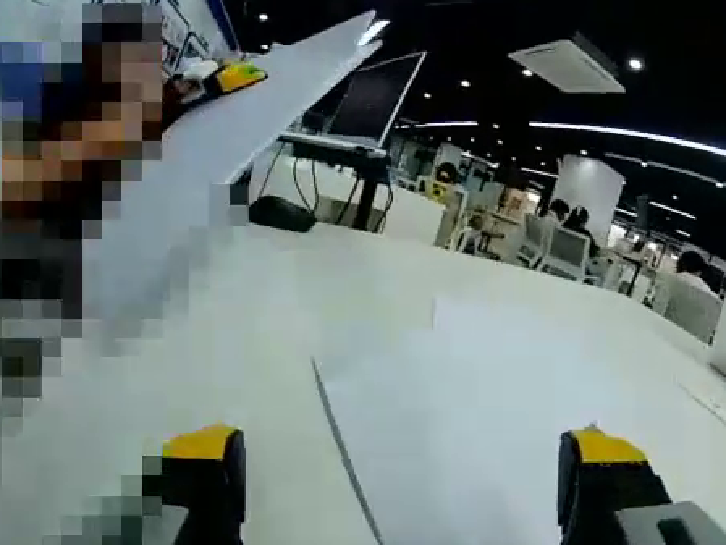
Question: Using depth, how far is the flat sheet at (x=529, y=426) from the spot at (x=497, y=308), in cm? Reply in plain English.
Answer: Around 21.8 cm.

Question: Let me check the distance from the spot at (x=645, y=398) to the spot at (x=579, y=28). [cm] Reply in plain English.
Answer: Somewhere around 343.3 cm.

Question: What's the camera depth reading for the flat sheet at (x=529, y=426), in cm? Reply in plain English.
Answer: Its depth is about 16.6 cm.

